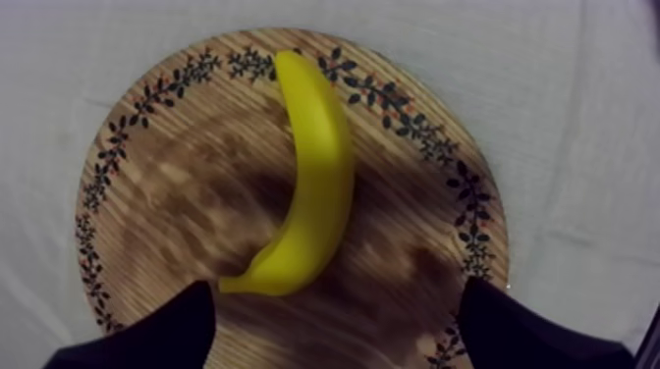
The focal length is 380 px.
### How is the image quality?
Dim and slightly blurry

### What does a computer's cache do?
Stores frequently used data for faster access

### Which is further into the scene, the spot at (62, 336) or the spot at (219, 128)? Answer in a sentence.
I'd go with the spot at (62, 336).

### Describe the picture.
A yellow banana lies on a round, wood-patterned board with a leafy border, with two dark gripper fingers at the bottom edge.

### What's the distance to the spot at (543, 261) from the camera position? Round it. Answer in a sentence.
It's about 9in away.

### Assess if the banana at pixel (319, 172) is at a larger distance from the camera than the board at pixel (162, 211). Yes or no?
no

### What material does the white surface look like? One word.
Cloth

